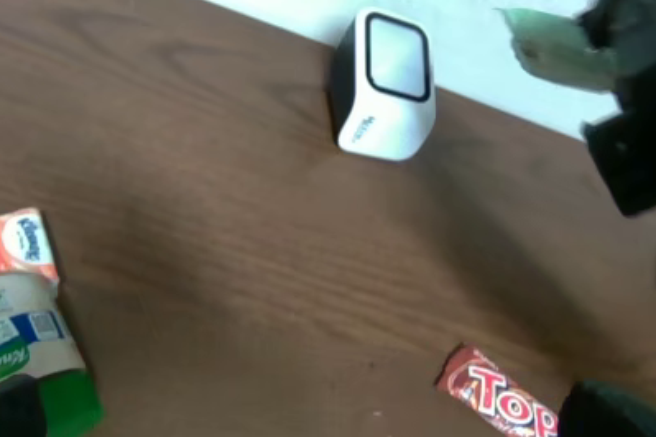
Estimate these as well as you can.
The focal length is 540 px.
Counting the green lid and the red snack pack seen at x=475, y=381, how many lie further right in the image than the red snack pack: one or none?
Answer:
none
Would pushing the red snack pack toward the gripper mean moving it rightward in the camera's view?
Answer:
no
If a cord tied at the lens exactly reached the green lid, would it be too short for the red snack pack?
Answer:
yes
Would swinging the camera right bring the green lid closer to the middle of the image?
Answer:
no
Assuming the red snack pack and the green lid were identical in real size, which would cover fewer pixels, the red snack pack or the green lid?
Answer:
the red snack pack
